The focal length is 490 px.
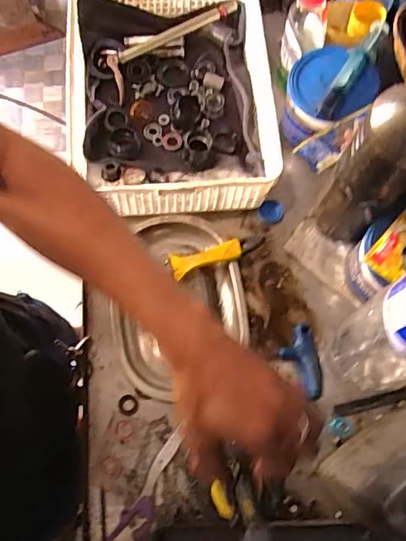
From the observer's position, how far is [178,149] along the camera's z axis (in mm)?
664

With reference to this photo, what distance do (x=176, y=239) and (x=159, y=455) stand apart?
0.260m

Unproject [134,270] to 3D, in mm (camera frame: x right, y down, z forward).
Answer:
(-56, 0, 395)

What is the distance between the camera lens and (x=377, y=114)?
0.443 m

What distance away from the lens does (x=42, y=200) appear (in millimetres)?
393

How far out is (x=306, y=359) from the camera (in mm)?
574

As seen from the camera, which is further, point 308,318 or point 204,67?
point 204,67

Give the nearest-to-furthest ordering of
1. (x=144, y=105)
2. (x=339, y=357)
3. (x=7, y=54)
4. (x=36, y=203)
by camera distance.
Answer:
(x=36, y=203)
(x=339, y=357)
(x=144, y=105)
(x=7, y=54)

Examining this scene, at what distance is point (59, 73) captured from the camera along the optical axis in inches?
66.54

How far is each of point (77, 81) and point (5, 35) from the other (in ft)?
4.265

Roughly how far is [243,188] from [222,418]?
0.304m

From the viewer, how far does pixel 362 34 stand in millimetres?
623

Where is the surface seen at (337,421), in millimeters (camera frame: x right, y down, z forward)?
(153, 174, 572)

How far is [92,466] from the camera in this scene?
0.547m

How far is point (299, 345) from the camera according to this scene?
583mm

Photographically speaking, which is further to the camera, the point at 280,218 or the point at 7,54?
the point at 7,54

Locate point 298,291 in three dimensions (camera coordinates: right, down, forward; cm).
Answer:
(11.8, 2.7, 62.5)

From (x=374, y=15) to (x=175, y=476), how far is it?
23.57 inches

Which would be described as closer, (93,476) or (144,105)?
(93,476)

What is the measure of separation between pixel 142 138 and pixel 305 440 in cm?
43.8

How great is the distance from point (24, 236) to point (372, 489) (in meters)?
0.376

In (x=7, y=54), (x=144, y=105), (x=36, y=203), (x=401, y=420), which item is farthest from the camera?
(x=7, y=54)

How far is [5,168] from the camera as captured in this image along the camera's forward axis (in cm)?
38.2
